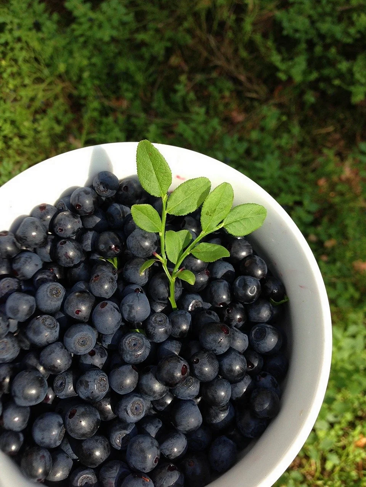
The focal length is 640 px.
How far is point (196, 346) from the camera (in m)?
0.171
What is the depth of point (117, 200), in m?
0.189
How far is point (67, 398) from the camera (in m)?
0.168
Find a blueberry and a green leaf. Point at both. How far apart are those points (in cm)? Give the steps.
Blueberry: pixel (82, 421), depth ~ 16.0 cm
Green leaf: pixel (152, 169), depth ~ 16.8 cm
Offset across the image ~ 6.6 cm
Depth offset = 16.8 - 16.0 = 0.8 cm
Straight-line distance = sqrt(offset across the image**2 + depth offset**2) = sqrt(6.6**2 + 0.8**2) = 6.6 cm
